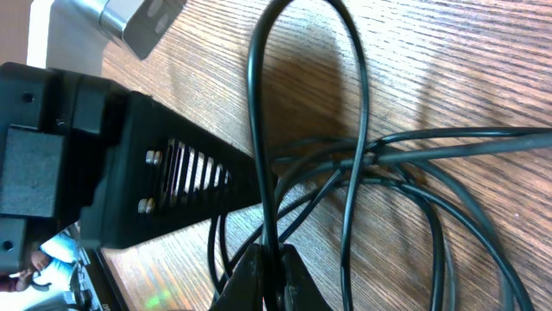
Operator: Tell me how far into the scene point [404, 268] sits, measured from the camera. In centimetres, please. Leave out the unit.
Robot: 12.6
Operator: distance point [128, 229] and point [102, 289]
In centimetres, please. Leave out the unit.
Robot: 35.0
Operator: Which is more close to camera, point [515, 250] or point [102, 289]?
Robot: point [515, 250]
